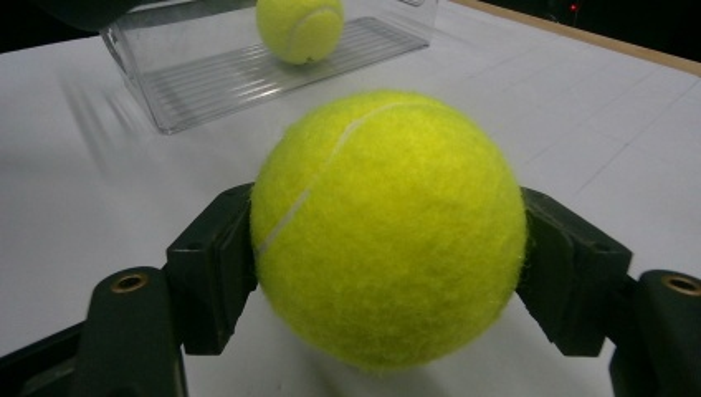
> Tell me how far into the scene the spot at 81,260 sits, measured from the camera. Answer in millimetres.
153
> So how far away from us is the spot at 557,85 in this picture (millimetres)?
281
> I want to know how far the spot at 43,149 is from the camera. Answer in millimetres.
206
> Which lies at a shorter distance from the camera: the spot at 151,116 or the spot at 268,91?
spot at 151,116
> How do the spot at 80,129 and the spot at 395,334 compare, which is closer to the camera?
spot at 395,334
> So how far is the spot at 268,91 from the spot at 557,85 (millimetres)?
224
